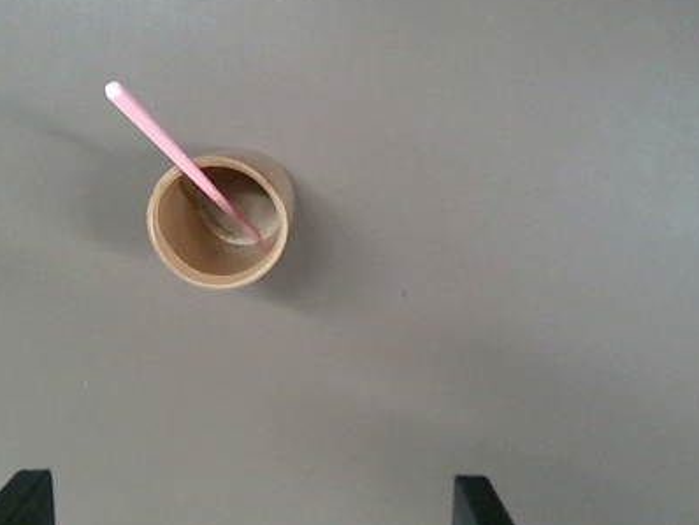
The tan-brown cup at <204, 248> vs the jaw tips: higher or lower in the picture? In the picture, the tan-brown cup at <204, 248> appears higher than the jaw tips.
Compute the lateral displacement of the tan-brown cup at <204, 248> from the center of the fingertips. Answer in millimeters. From here, 57 mm to the left.
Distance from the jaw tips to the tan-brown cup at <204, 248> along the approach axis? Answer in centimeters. 32.5 cm or so.
